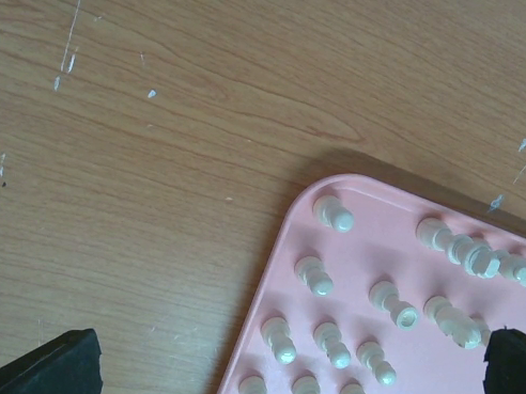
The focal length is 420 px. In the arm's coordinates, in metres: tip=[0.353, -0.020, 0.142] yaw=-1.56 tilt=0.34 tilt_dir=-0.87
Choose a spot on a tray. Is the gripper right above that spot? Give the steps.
Tray: pixel (369, 236)
Where the gripper would land: (228, 218)
Gap right in the image ≈ 0.078 m
Gap up in the image ≈ -0.015 m
Image right, in the arm's axes = (cos(yaw), sin(yaw)) = (cos(-1.56), sin(-1.56)) = (0.011, -1.000)
Image up, in the arm's axes = (-sin(yaw), cos(yaw)) = (1.000, 0.011)
Move = gap right × image right + gap up × image up = 0.078 × (0.011, -1.000) + (-0.015) × (1.000, 0.011) = (-0.014, -0.078) m
New position = tip + move = (0.353, -0.020) + (-0.014, -0.078) = (0.339, -0.098) m
Distance to move = √((-0.014)² + (-0.078)²) = 0.079 m
Lined up (within 0.02 m)? 0.079 ≥ 0.02, so no
